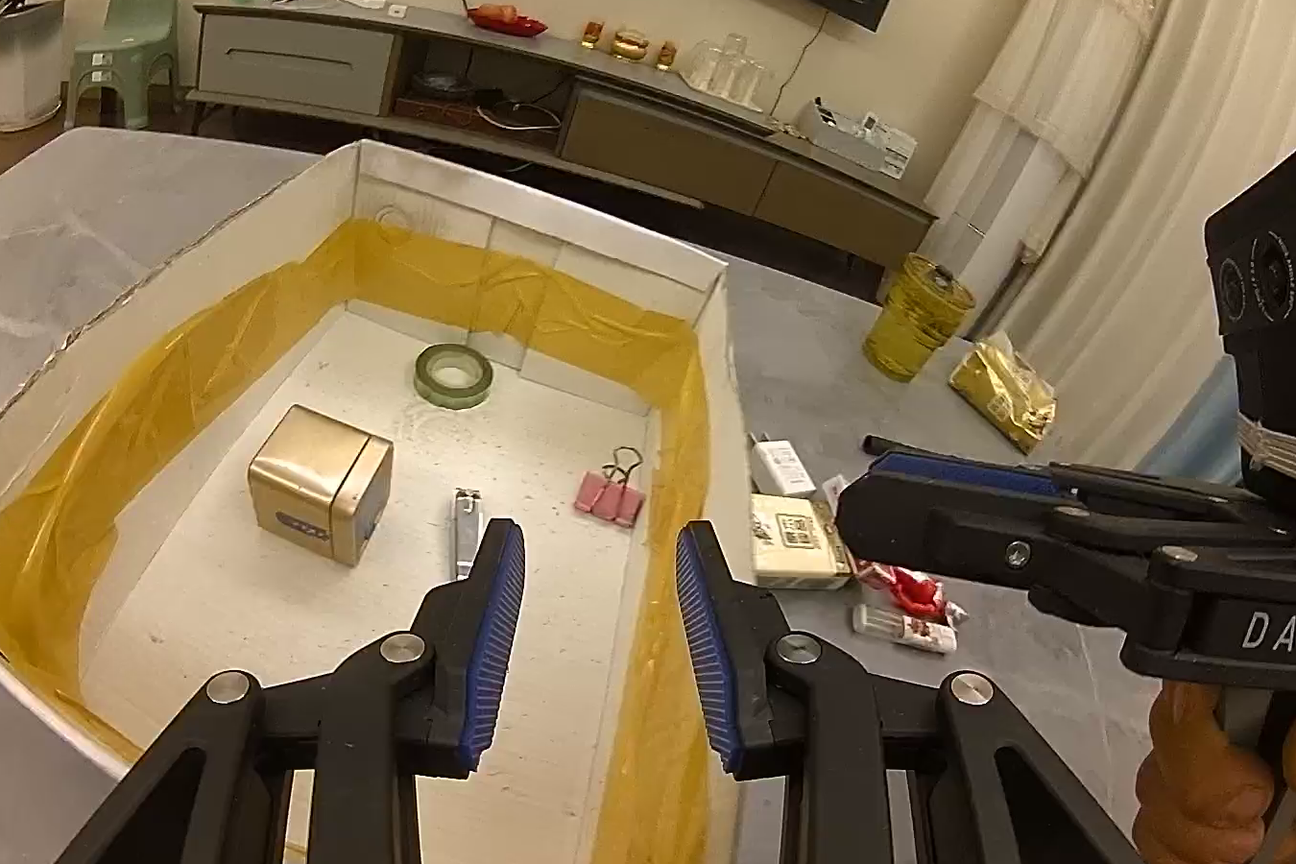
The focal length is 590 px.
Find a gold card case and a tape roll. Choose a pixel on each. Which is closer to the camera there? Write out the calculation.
Gold card case: pixel (318, 479), depth ~ 22.0 cm
Tape roll: pixel (451, 371), depth ~ 35.4 cm
Compare the depths: 22.0 < 35.4
Answer: gold card case
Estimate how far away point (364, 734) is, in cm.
6.0
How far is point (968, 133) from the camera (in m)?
1.536
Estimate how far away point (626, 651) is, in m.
0.256
